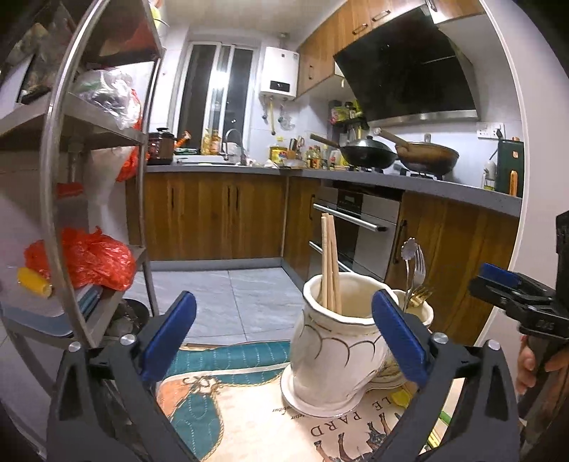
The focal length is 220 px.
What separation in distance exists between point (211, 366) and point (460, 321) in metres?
0.59

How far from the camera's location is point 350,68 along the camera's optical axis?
1.12 metres

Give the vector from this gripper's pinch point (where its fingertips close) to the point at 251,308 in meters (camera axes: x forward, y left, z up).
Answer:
(1.089, 0.174, -0.404)

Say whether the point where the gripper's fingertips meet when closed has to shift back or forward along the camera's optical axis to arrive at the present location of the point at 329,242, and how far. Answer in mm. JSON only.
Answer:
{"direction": "forward", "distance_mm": 73}

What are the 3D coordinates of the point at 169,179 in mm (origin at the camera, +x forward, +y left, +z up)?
(1323, 765, 366)

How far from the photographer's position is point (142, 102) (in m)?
1.27

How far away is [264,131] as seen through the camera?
195.7 cm

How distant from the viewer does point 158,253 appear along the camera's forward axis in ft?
4.68

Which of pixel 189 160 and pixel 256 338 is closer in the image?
pixel 256 338

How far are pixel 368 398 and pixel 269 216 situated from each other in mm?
1490

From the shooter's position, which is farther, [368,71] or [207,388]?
[368,71]

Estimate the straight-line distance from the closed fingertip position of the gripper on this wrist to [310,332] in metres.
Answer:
0.06

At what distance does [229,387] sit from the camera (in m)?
0.21

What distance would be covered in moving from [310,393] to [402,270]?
23.28 inches

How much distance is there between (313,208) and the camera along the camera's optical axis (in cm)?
123.0

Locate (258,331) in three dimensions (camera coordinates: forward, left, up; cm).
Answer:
(102.7, 11.9, -50.0)

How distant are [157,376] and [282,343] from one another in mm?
261

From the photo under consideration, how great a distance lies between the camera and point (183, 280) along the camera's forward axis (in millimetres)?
1410

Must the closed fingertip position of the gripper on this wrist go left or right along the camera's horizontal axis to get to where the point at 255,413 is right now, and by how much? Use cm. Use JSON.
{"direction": "left", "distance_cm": 2.8}

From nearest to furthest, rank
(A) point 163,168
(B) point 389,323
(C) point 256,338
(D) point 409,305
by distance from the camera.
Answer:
1. (B) point 389,323
2. (D) point 409,305
3. (C) point 256,338
4. (A) point 163,168

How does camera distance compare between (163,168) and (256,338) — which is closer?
(256,338)

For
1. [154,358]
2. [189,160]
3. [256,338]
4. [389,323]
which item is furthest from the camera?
[189,160]

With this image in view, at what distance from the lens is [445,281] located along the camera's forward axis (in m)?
0.47

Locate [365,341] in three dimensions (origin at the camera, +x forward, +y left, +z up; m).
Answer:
(0.144, -0.064, -0.083)

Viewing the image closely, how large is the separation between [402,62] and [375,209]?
2.960 ft

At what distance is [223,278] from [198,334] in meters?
0.61

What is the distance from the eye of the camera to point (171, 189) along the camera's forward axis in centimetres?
134.5
